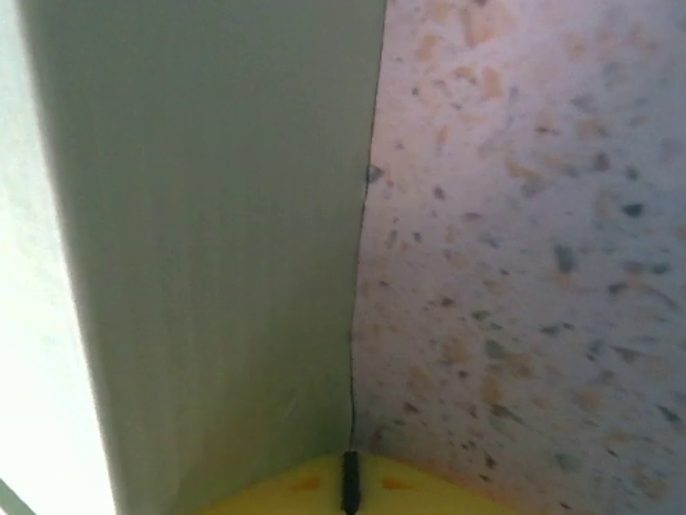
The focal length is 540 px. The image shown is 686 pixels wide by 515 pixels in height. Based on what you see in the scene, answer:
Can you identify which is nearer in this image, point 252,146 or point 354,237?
point 252,146

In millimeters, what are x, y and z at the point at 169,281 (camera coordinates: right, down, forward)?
(-17, 2, 52)

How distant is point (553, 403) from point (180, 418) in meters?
0.04

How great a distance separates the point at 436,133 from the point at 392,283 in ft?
0.07

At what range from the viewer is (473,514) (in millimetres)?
68

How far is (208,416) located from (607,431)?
0.157 feet

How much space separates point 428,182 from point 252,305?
0.086ft

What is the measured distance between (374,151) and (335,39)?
16mm

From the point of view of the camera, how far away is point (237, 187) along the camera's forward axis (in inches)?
2.14

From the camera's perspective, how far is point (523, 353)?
2.65 inches

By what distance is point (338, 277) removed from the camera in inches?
2.95

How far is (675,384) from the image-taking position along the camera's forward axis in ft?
0.19

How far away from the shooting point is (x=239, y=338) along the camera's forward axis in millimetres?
62

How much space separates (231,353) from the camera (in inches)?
2.44

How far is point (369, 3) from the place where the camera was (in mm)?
61

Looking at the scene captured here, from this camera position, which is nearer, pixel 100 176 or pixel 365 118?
pixel 100 176

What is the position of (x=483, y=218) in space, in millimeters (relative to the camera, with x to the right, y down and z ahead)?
(17, -5, 64)

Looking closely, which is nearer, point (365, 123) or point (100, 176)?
point (100, 176)

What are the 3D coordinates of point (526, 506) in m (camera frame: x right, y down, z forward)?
(0.026, 0.035, 0.075)

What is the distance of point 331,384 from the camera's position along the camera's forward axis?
8.4 cm

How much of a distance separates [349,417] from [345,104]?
5.2cm
